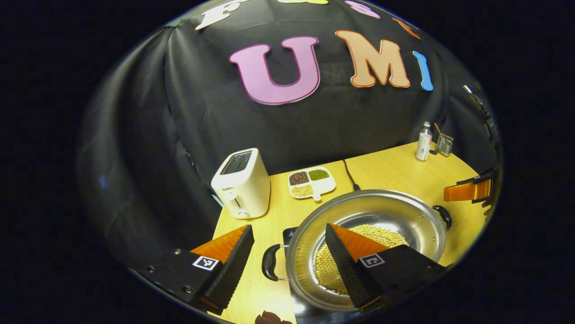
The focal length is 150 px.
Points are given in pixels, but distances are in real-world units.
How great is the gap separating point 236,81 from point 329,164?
0.507 meters

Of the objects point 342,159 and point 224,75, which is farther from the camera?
point 342,159

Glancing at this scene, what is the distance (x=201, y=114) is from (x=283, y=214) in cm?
49.2

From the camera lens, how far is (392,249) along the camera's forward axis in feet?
0.199

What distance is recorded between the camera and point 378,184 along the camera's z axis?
1.330ft

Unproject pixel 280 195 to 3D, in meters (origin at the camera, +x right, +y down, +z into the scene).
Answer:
(-0.025, 0.120, 0.466)

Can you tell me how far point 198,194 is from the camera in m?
0.545

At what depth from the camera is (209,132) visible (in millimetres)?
487

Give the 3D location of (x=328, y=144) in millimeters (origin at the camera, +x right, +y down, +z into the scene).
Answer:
(158, -89, 542)

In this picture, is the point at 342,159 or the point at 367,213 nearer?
the point at 367,213

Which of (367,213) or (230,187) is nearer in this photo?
(367,213)

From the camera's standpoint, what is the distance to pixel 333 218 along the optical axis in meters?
0.251

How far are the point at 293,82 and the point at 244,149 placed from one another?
33.8 centimetres

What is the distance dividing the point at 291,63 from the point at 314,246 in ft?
1.807

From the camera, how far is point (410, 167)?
0.419 m

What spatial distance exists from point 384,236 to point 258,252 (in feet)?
0.947

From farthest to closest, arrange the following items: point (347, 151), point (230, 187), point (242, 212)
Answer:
point (347, 151) → point (242, 212) → point (230, 187)

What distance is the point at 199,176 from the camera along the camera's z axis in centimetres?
56.1

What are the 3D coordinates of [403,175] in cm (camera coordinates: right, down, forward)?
(42.1, 4.7, 39.6)

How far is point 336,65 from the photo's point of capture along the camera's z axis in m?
0.346

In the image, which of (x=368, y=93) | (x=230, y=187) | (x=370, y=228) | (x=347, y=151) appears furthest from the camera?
(x=347, y=151)

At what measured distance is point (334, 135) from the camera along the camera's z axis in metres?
0.517

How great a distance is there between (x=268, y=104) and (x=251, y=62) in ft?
0.602
